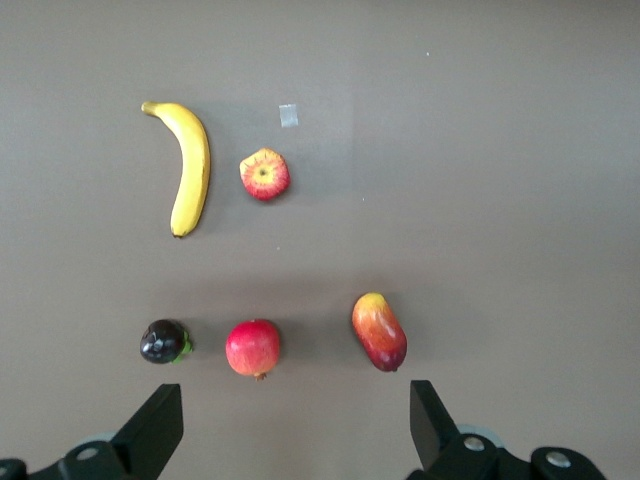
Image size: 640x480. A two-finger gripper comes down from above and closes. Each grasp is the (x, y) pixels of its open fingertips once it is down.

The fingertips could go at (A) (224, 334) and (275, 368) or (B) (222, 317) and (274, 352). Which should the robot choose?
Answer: A

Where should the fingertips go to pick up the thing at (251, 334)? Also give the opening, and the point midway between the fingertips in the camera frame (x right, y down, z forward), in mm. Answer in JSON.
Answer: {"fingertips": [[223, 337], [283, 356]], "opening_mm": 90, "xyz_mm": [-100, 147, 555]}

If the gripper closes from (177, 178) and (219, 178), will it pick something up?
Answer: Yes

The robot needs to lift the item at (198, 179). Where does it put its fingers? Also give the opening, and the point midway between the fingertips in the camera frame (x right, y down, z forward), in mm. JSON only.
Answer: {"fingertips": [[179, 170], [218, 164]], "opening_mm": 57, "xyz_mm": [-176, -109, 549]}

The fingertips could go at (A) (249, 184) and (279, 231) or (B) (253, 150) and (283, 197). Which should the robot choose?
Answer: B

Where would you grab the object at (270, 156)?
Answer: [[261, 206], [273, 142]]

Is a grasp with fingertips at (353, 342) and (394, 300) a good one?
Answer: Yes

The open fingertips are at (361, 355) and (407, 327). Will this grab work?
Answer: Yes

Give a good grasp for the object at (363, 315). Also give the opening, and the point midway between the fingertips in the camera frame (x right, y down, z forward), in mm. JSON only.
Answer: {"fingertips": [[354, 343], [403, 318]], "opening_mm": 82, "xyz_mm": [83, 128, 573]}

